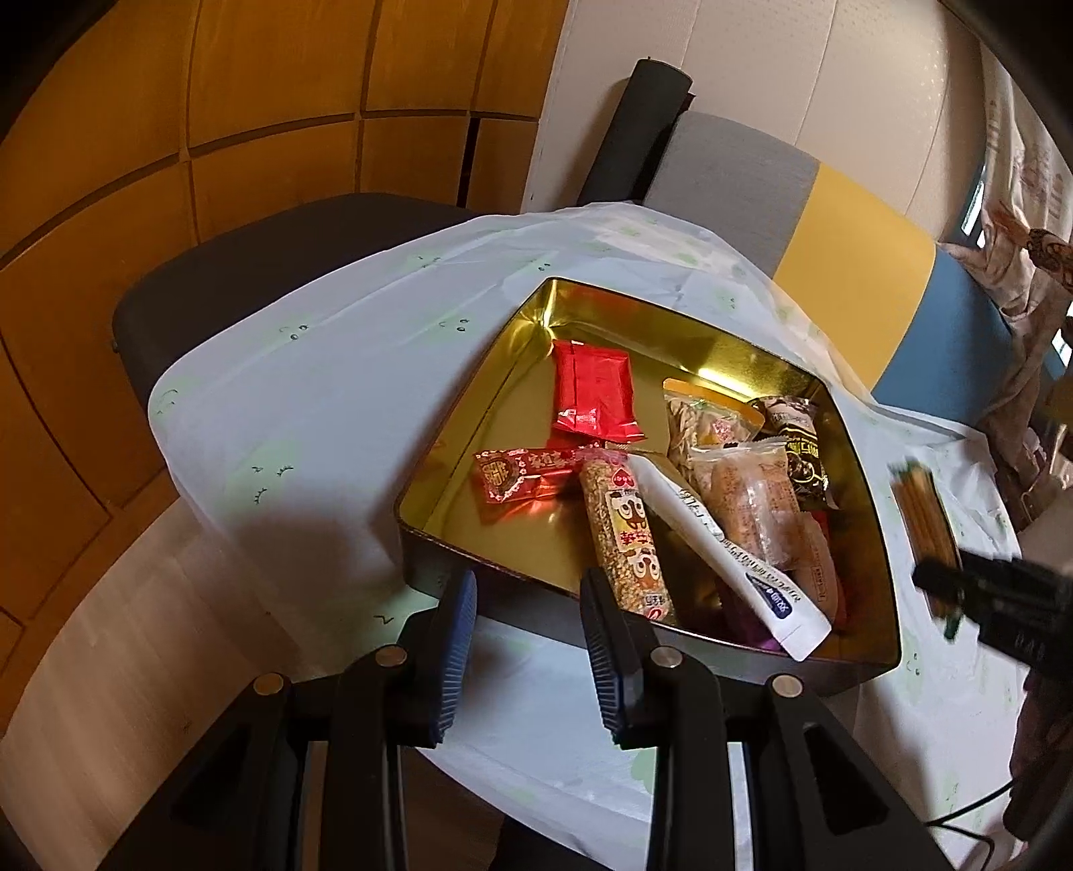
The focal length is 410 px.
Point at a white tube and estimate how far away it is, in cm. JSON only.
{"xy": [730, 556], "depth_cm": 17.8}
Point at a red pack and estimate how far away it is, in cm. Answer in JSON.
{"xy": [594, 396], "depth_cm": 27.9}
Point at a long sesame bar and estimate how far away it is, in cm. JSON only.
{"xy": [619, 536], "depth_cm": 19.0}
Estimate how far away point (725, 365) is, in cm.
33.9
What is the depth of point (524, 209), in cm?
132.9
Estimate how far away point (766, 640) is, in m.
0.152
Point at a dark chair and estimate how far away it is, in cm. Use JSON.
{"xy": [235, 267], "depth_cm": 38.1}
